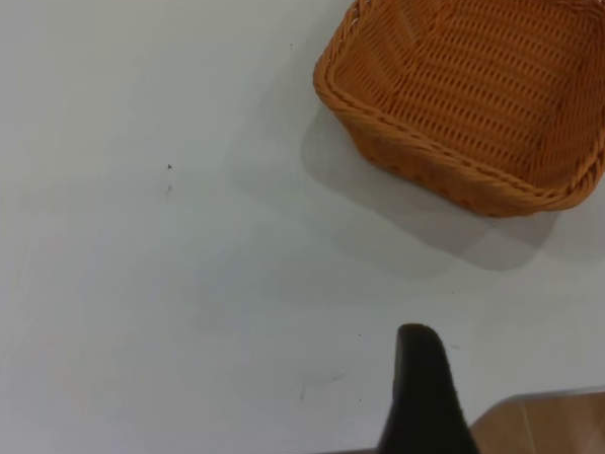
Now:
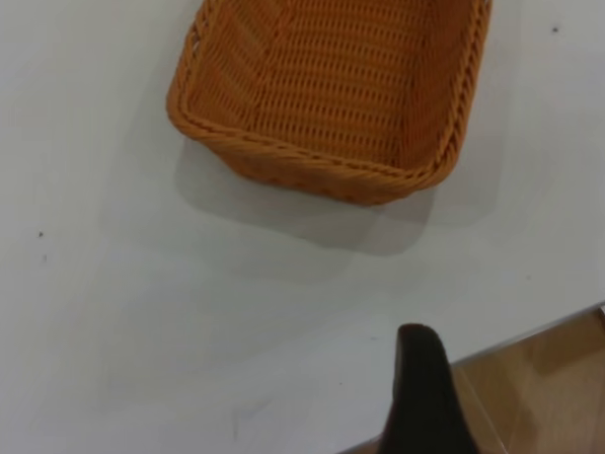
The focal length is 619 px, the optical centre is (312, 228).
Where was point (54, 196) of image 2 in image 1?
[188, 135]
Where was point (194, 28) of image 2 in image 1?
[356, 4]
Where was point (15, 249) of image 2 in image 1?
[143, 176]
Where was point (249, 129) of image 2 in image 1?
[385, 112]
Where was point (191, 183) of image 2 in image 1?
[314, 153]
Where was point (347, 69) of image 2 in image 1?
[494, 76]
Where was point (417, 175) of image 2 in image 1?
[547, 195]
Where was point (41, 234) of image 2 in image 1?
[169, 167]
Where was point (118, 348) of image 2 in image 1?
[212, 288]
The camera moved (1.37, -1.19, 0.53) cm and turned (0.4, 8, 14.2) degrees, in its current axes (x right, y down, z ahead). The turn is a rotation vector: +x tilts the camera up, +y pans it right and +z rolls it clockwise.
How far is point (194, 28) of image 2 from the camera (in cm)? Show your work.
Match in image 1: (356, 4)
Lens distortion: small
Without the rotation = (356, 4) rotated by (-0.4, -8, -14.2) degrees = (214, 14)
Shift in x = 214 - 194 = 20 px
Pixels from centre = 214 - 312 = -98 px
Depth = (focal length × move right - pixels from centre × move ahead) / shift = (619 × 1.37 - (-98) × 0.53) / 20 = (848.03 - (-51.94)) / 20 = 899.97 / 20 = 45.0 cm
